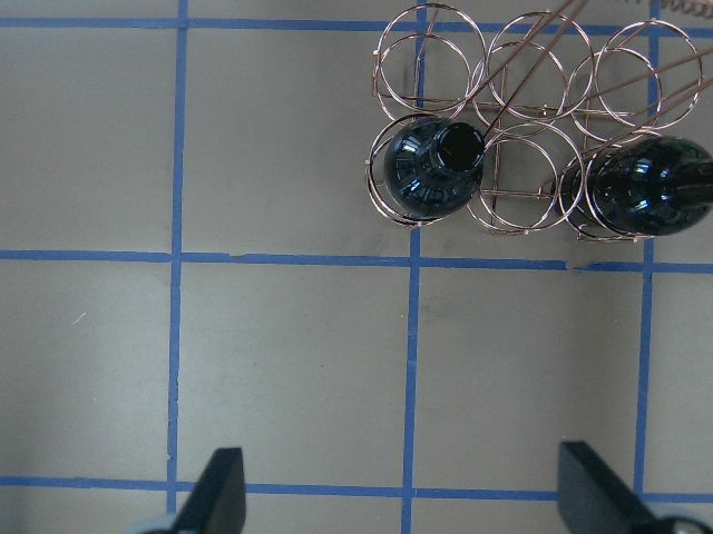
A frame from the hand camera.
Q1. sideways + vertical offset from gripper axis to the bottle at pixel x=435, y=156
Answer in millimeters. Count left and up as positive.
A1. -28, 107

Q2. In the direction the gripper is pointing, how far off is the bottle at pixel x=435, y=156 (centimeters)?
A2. 12.4

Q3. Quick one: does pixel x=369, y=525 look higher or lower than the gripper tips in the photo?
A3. lower

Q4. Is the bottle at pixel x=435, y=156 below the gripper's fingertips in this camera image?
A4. no

